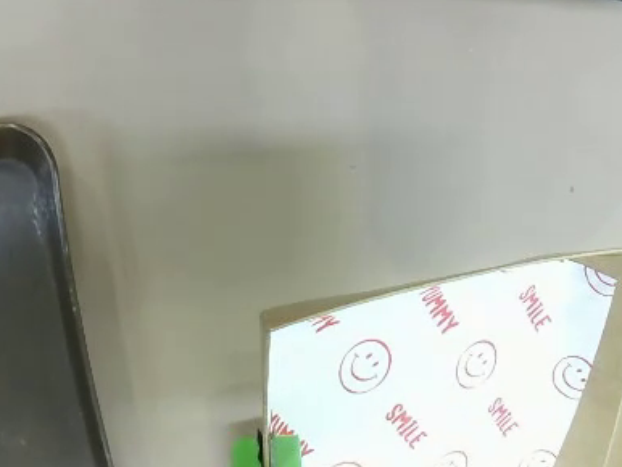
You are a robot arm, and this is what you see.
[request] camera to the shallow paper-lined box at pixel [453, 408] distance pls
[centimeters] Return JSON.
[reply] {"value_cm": 17.9}
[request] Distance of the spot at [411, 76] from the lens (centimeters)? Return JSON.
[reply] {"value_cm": 35.4}
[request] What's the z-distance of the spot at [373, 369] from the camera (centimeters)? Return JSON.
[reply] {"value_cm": 16.1}
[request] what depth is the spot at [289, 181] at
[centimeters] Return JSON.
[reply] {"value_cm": 35.1}
